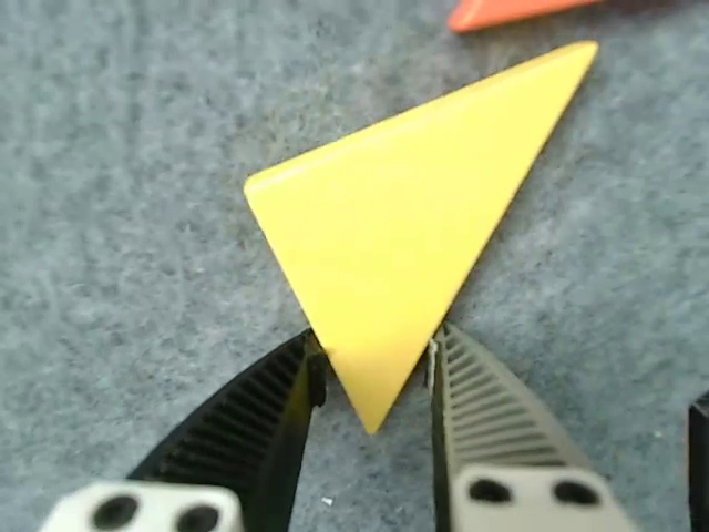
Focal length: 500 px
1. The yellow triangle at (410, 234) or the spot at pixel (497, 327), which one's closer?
yellow triangle at (410, 234)
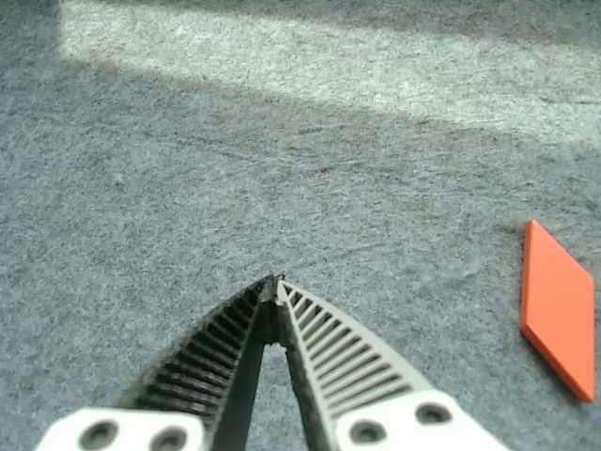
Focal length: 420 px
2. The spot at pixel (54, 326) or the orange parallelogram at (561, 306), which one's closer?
orange parallelogram at (561, 306)
